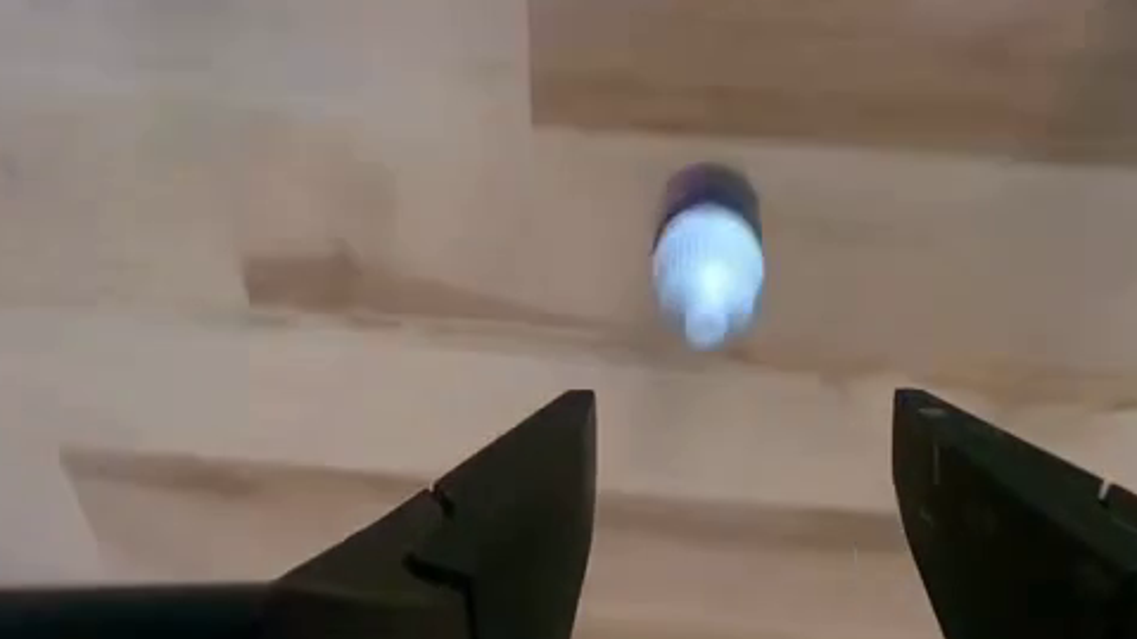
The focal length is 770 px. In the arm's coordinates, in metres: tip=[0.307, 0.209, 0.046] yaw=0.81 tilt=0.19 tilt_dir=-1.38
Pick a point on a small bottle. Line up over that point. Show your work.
Small bottle: at (706, 252)
Spot straight below the gripper: (753, 260)
Error right in the image: about -0.008 m
Error up in the image: about 0.017 m
Image right, in the arm's axes = (cos(yaw), sin(yaw)) = (cos(0.81), sin(0.81)) = (0.689, 0.724)
Image up, in the arm's axes = (-sin(yaw), cos(yaw)) = (-0.724, 0.689)
Move = error right * image right + error up * image up = -0.008 * (0.689, 0.724) + 0.017 * (-0.724, 0.689) = (-0.018, 0.006) m
New position = tip + move = (0.307, 0.209) + (-0.018, 0.006) = (0.289, 0.215) m
Distance to move = sqrt((-0.018)^2 + 0.006^2) = 0.019 m
Already lined up (within 0.02 m)? 0.019 < 0.02, so yes
